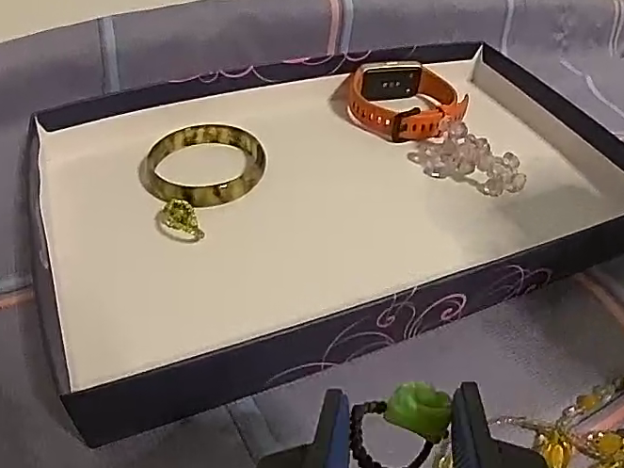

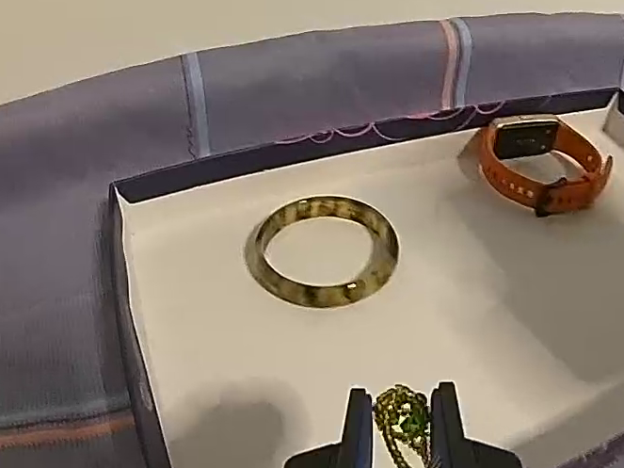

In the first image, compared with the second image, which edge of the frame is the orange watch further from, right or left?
right

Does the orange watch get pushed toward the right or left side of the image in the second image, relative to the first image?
right

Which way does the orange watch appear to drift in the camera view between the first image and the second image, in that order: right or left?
right

